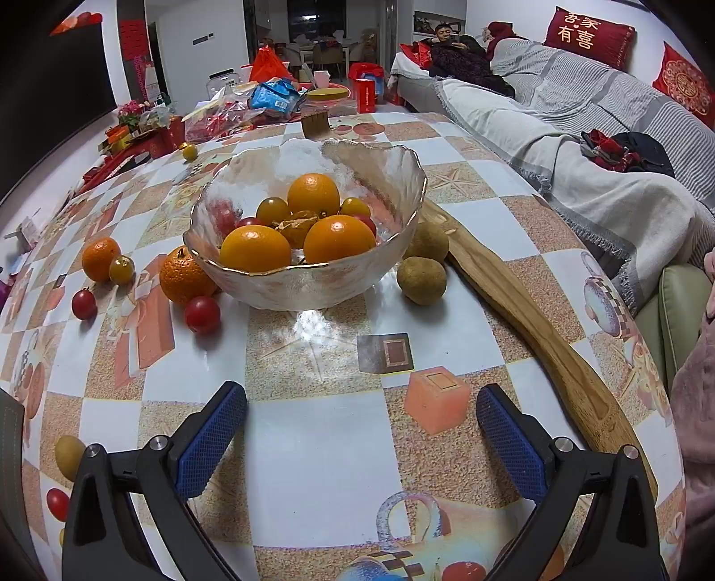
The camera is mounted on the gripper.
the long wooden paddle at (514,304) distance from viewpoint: 5.0 inches.
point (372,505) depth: 3.4 inches.
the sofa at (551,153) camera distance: 25.0 inches.
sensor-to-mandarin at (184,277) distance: 4.8 inches.
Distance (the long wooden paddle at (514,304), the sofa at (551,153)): 35.2 inches.
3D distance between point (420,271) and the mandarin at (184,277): 4.7 inches.
